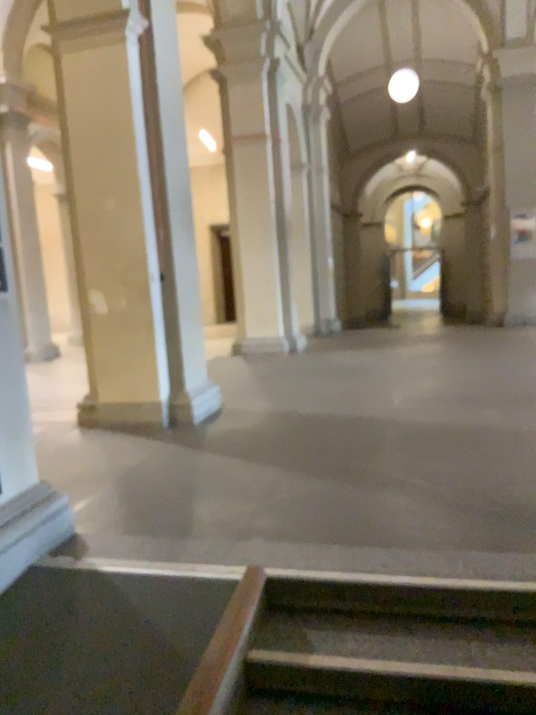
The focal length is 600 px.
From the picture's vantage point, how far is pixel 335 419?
4746 millimetres

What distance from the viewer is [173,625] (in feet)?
6.90

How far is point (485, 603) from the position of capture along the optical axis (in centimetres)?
226

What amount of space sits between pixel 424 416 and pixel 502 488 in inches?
61.2

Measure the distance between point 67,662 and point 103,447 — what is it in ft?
8.12

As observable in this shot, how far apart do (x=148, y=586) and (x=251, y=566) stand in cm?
41

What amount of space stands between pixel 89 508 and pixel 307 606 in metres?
1.39

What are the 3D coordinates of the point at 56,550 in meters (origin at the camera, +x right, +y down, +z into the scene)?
(-0.95, 0.90, 2.70)

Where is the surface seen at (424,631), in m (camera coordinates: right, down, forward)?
(0.57, 1.01, 2.17)

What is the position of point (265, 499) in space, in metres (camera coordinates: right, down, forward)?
(-0.01, 0.79, 3.17)

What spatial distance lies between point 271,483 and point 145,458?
1055 mm

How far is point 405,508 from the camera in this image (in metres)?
2.93

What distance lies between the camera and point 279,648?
6.95 ft

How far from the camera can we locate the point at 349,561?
2.44 metres

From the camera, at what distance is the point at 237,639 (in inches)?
79.5

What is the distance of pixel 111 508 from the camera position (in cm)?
317

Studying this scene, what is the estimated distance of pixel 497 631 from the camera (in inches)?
84.6
